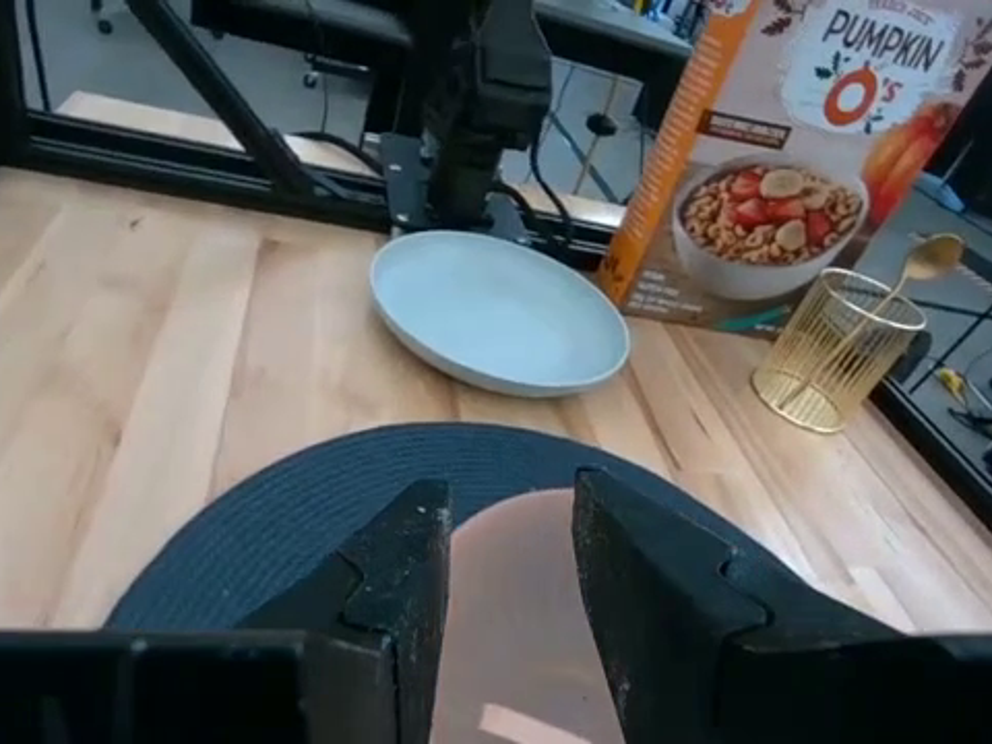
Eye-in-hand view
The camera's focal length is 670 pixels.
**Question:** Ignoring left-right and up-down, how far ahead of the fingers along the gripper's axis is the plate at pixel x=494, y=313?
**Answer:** ~40.8 centimeters.

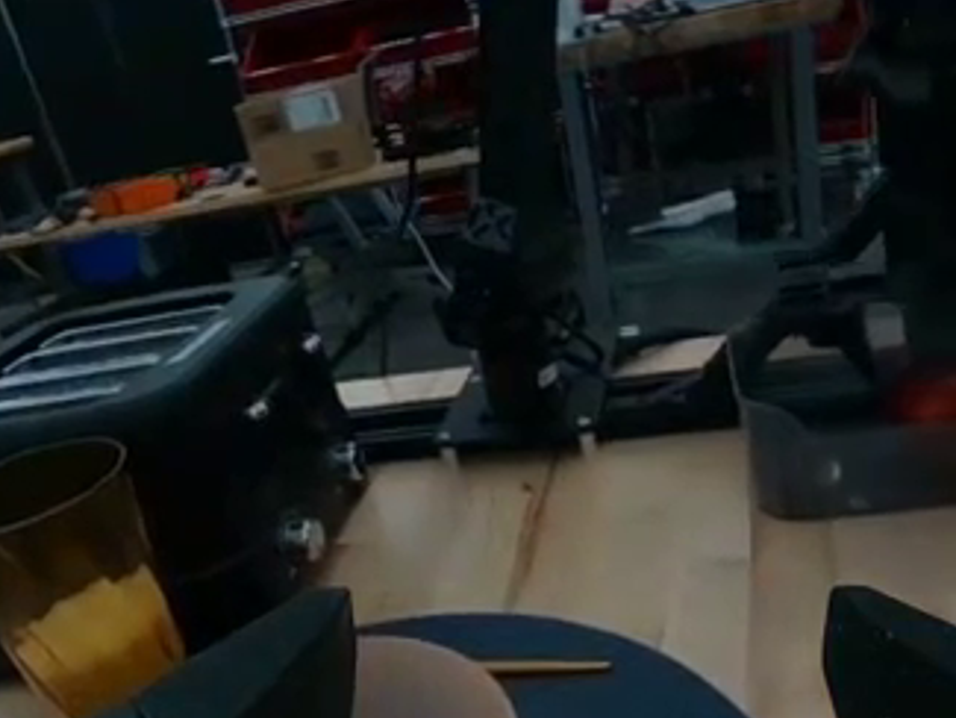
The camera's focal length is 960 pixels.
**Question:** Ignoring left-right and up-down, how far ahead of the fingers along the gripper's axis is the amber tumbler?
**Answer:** ~28.4 centimeters.

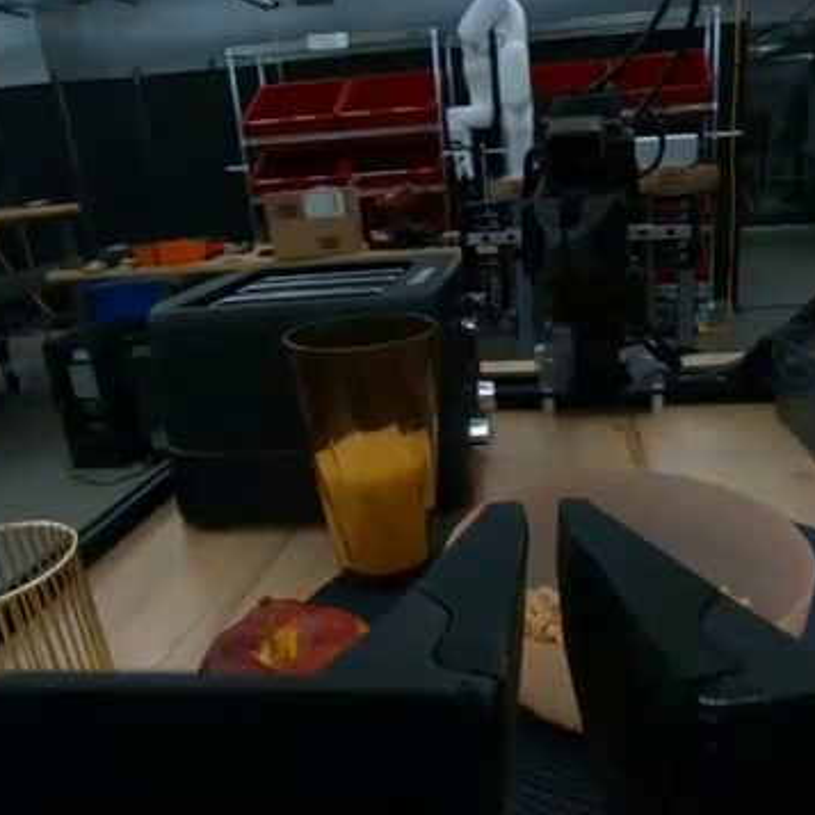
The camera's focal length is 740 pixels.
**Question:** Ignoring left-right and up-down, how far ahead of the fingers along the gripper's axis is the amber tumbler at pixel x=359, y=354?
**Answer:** ~30.0 centimeters.

